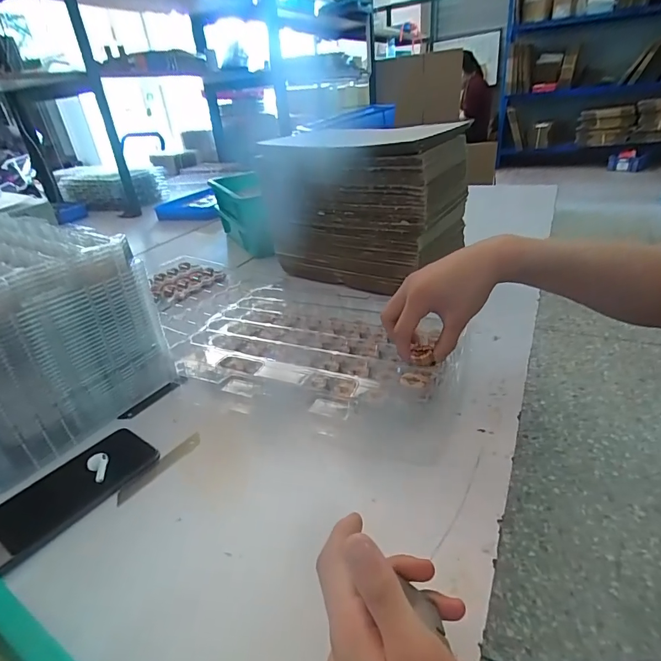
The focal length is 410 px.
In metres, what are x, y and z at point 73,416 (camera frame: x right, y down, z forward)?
(-0.286, 0.095, 0.453)

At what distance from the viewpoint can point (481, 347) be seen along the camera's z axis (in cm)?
55.9

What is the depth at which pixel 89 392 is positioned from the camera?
0.47 metres

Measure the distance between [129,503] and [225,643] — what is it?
168 millimetres

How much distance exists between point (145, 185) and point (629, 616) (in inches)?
76.71

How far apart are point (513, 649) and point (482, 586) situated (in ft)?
2.56

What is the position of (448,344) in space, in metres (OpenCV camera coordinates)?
(0.121, 0.014, 0.420)

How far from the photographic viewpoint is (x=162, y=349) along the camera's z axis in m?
0.55

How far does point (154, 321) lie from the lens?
0.53 metres

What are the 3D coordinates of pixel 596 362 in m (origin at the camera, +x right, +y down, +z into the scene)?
(1.054, 0.128, 1.615)

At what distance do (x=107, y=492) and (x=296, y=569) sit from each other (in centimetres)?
20.7

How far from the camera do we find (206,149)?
241.3 cm

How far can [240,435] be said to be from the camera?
45.5 cm

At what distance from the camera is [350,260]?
72.8cm

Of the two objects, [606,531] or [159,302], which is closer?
[159,302]

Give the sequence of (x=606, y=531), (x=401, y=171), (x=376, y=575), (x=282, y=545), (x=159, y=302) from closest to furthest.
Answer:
(x=376, y=575)
(x=282, y=545)
(x=401, y=171)
(x=159, y=302)
(x=606, y=531)

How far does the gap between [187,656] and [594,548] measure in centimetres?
113.2

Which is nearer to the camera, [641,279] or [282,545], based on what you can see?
[282,545]

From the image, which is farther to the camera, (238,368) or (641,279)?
(238,368)

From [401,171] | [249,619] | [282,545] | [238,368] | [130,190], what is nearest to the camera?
[249,619]

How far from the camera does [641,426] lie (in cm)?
134.8

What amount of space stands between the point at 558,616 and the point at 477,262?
93.9 cm

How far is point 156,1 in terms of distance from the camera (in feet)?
5.05
